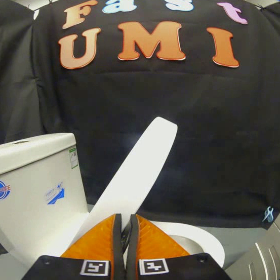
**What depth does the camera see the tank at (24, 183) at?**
34.0 centimeters

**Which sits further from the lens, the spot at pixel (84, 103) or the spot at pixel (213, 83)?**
the spot at pixel (84, 103)

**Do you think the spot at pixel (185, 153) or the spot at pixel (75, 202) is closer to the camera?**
the spot at pixel (75, 202)

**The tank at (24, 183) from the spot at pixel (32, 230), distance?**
17.5 centimeters

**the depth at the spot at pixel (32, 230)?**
32.5 centimeters

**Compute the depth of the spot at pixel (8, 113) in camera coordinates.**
97.7 centimeters

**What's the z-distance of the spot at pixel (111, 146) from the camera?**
128.6 centimeters

